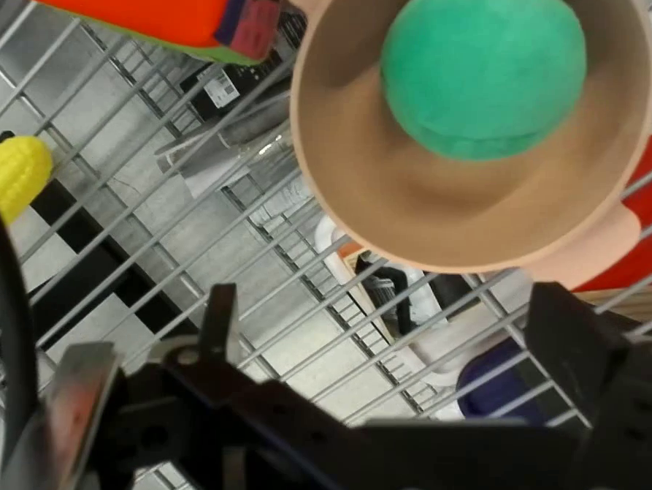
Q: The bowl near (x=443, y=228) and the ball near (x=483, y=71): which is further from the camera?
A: the bowl
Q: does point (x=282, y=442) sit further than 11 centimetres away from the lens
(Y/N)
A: N
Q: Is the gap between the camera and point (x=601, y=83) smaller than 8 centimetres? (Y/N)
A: N
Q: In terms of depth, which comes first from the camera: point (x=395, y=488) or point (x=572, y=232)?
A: point (x=395, y=488)
